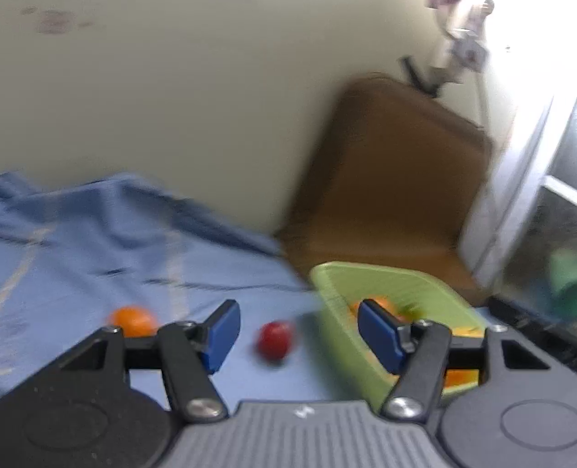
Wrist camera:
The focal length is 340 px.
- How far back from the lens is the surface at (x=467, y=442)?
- 4.4 centimeters
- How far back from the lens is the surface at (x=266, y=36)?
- 33.5 centimeters
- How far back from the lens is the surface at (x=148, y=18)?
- 28.1 centimeters
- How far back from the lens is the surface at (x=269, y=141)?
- 40.3 centimeters
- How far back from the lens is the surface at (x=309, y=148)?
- 42.6 centimeters
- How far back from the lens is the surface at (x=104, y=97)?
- 30.7 centimeters
